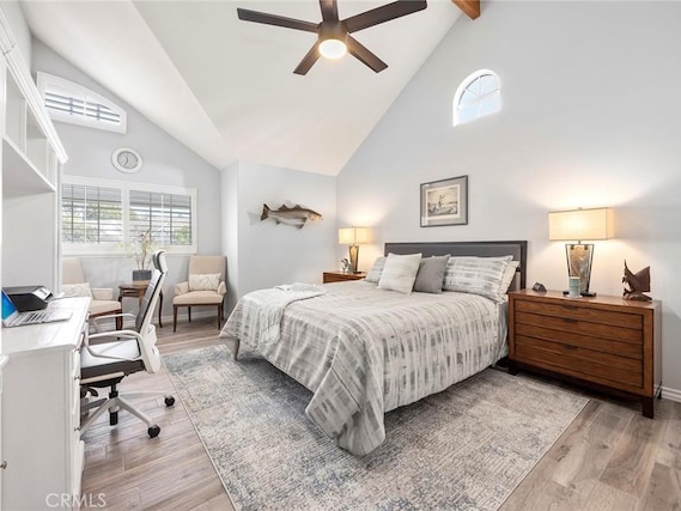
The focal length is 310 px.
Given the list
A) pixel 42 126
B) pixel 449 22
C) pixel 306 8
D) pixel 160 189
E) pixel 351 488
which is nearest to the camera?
pixel 351 488

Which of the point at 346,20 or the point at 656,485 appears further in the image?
the point at 346,20

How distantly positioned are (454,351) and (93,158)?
509 cm

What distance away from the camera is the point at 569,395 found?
2.37m

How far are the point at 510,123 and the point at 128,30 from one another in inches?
156

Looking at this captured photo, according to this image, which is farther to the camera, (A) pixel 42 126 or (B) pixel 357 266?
(B) pixel 357 266

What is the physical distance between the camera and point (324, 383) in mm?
1820

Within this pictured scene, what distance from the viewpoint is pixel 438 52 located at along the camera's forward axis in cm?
397

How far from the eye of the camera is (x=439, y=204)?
13.0ft

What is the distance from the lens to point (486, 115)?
11.4 ft

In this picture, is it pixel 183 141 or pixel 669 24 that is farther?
pixel 183 141

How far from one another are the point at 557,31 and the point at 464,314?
2828 millimetres

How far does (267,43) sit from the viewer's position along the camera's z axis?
3277mm

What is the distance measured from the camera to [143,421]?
2.03 metres

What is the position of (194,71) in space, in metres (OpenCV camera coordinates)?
(-1.56, -1.97, 3.33)

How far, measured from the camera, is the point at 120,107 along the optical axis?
4.44m

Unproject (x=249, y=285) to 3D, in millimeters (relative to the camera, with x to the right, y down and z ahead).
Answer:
(-1374, 455, 4716)

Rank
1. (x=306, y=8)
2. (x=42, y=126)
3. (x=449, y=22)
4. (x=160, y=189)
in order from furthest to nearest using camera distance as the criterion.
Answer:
(x=160, y=189), (x=449, y=22), (x=306, y=8), (x=42, y=126)

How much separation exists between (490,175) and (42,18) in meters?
5.19

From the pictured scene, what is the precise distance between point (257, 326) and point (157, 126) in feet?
12.5

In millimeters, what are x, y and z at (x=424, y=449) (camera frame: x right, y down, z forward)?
(478, 1102, 1761)

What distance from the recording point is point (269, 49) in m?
3.33

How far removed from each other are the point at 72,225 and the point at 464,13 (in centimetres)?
561
